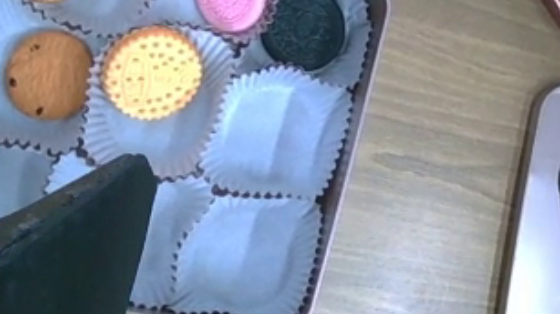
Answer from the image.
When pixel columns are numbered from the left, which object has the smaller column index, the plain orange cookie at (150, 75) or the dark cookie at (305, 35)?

the plain orange cookie

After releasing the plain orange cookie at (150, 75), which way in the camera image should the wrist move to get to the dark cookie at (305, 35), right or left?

right

